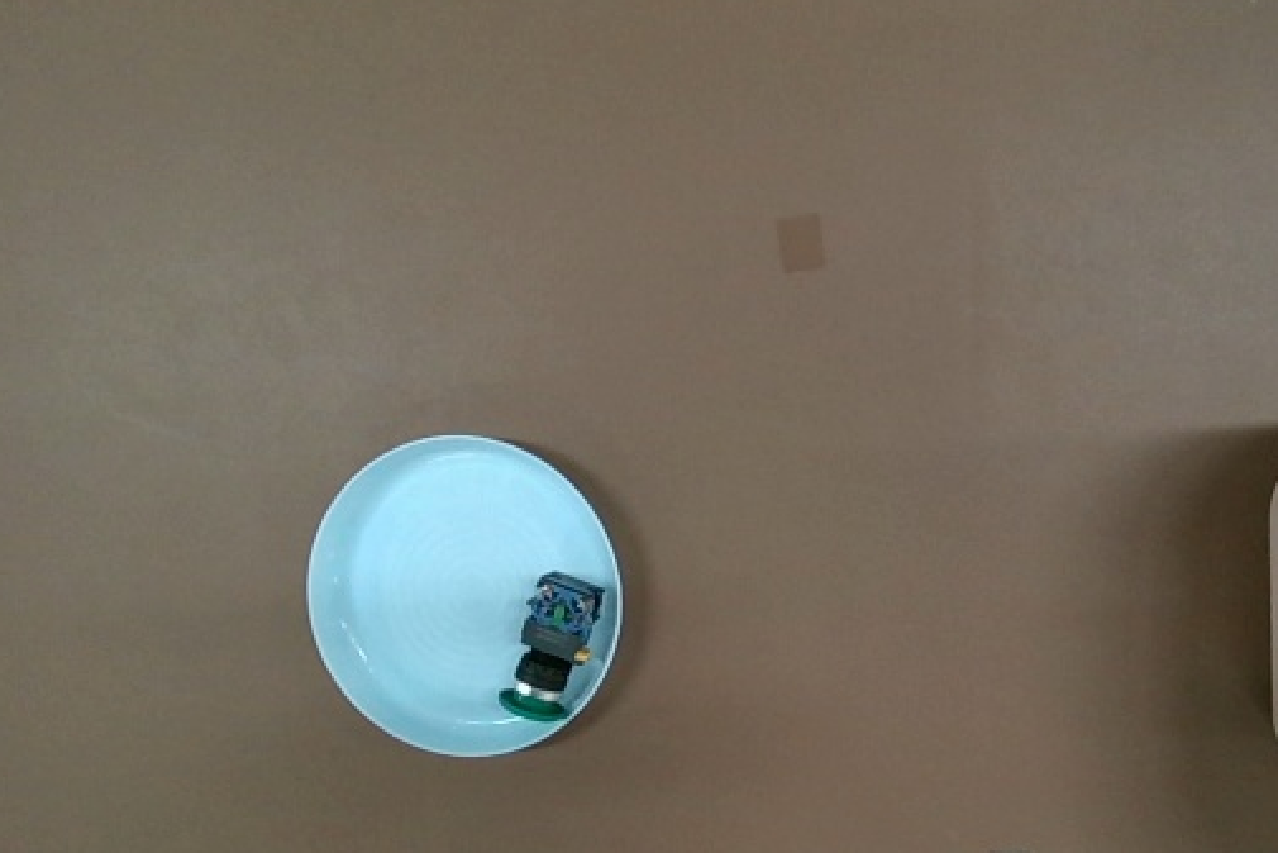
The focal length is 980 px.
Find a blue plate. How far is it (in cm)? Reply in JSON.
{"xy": [434, 545], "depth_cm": 56.8}
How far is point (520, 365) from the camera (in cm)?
55.5
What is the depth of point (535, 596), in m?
0.540
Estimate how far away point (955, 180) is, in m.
0.523
